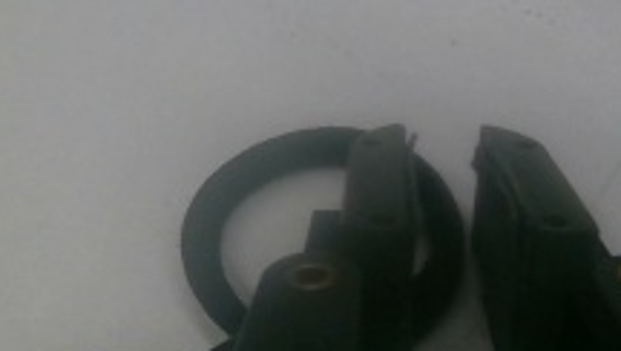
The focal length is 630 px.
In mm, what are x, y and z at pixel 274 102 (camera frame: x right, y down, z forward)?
(-7, -15, 130)

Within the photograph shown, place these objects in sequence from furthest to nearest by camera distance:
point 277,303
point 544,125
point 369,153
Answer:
point 544,125
point 369,153
point 277,303

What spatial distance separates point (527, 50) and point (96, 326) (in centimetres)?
9.8

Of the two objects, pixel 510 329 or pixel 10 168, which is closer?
pixel 510 329

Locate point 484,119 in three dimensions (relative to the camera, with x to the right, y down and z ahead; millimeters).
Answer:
(34, -11, 119)

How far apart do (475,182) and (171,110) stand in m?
0.07

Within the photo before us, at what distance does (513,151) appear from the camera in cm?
8.8

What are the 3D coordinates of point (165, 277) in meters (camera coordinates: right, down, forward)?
(-0.025, 0.018, 0.115)

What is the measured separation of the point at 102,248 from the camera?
121 mm

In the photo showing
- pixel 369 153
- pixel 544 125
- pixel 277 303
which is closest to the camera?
pixel 277 303

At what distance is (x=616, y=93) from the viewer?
0.12 m

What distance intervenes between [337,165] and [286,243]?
0.059 feet

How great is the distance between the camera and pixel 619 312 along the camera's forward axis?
0.203 feet

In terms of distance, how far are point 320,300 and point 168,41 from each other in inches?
3.65

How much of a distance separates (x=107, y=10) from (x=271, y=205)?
6.8 cm

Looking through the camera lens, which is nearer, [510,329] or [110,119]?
[510,329]

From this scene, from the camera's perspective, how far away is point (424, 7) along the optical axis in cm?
13.6

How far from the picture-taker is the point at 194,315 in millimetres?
111

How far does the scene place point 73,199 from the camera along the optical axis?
0.13 metres

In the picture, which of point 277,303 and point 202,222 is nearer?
point 277,303

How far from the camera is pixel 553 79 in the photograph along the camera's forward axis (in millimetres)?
121

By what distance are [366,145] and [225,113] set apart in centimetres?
4.5

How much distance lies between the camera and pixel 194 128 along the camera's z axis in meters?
0.13
